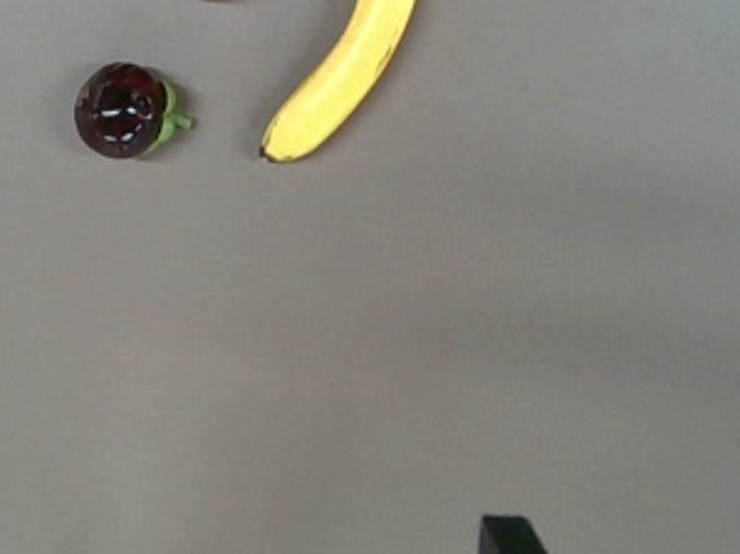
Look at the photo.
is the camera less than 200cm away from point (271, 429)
yes
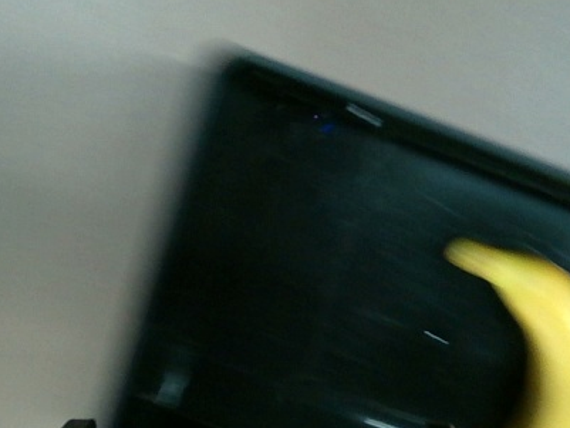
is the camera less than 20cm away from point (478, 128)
no
